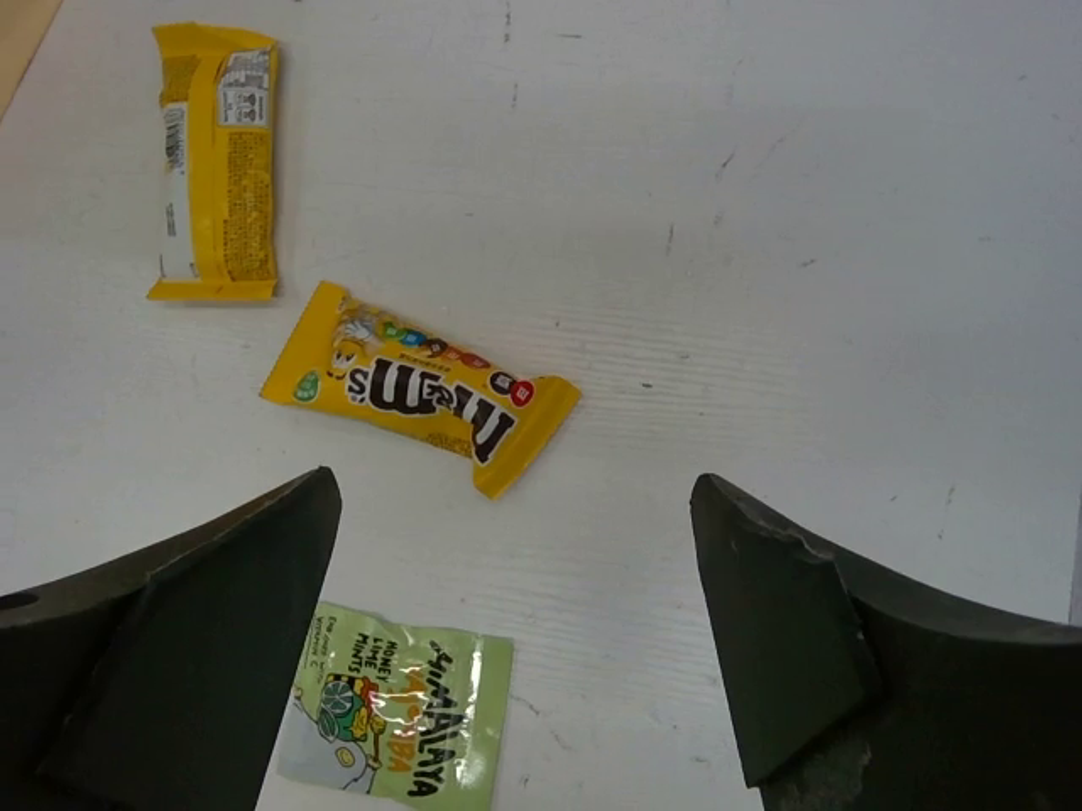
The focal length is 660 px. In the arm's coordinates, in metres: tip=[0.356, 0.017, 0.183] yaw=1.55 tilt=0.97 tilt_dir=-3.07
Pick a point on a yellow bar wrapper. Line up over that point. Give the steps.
Yellow bar wrapper: at (215, 163)
Where the gripper would land: (574, 476)
Offset right in the picture ≈ -0.172 m
Offset up in the picture ≈ 0.149 m
Picture right, in the arm's axes = (cos(yaw), sin(yaw)) = (cos(1.55), sin(1.55)) = (0.021, 1.000)
Picture up, in the arm's axes = (-sin(yaw), cos(yaw)) = (-1.000, 0.021)
Move = offset right × picture right + offset up × picture up = -0.172 × (0.021, 1.000) + 0.149 × (-1.000, 0.021) = (-0.153, -0.169) m
Goal = tip + move = (0.356, 0.017) + (-0.153, -0.169) = (0.203, -0.152) m
Distance to move = √((-0.153)² + (-0.169)²) = 0.228 m
Lined up before moving (within 0.02 m)? 0.228 ≥ 0.02, so no
